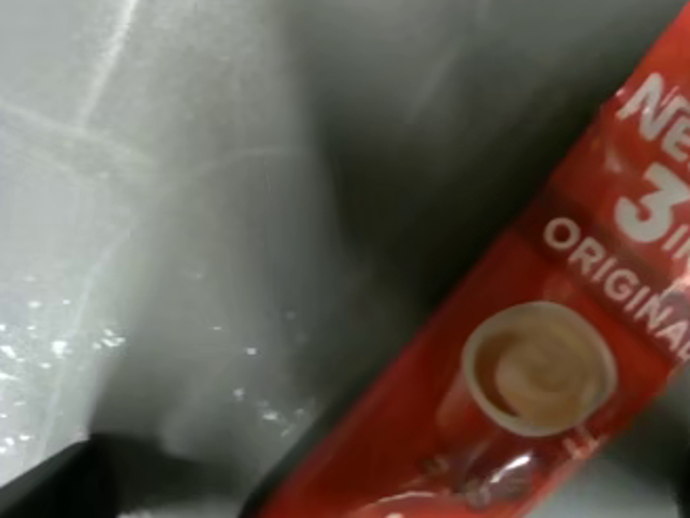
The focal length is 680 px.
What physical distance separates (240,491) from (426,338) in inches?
1.42

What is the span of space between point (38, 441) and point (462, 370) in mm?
60

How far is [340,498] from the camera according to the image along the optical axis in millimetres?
92

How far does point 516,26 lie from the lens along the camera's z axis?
0.076m

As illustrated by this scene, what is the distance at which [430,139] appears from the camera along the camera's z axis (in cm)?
8.1

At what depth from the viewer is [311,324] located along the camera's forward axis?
9.0cm

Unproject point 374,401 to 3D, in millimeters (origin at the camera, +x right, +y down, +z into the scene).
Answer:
(4, 19, 91)

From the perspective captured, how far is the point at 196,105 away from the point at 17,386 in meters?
0.046

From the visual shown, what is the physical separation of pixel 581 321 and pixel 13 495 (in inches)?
2.68

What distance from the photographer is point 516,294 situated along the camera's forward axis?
3.23 inches

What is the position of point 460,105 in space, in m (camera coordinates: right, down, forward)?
(0.014, -0.018, 0.079)

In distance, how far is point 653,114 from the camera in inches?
2.91

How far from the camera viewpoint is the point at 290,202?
85mm

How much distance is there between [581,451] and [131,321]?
6.1 cm

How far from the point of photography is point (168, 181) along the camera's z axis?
0.085 m

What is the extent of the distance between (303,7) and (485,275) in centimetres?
3.8

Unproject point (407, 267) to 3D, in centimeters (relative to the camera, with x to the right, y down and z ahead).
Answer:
(0.8, 0.1, 8.6)

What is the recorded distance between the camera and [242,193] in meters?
0.085
